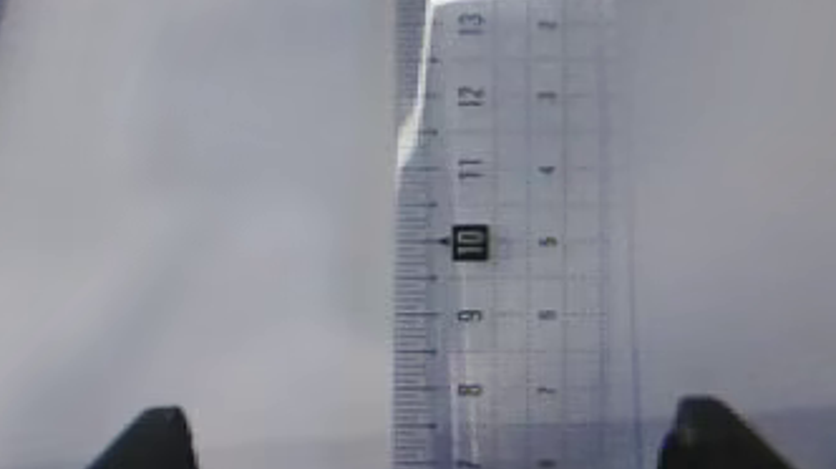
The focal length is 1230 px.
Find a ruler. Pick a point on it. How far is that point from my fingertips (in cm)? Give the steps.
Where the fingertips would meet: pixel (418, 438), depth ≈ 12.1 cm
Ruler: pixel (517, 442), depth ≈ 17.3 cm
Forward = object depth - fingertip depth = 17.3 - 12.1 = 5.2 cm
Right of the fingertips ≈ 1.3 cm
Down from the fingertips ≈ 1.1 cm
Total distance = √(forward² + right² + down²) = √(5.2² + 1.3² + 1.1²) = 5.5 cm
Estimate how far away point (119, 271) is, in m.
0.17
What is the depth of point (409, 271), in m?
0.17
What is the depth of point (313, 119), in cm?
17.4
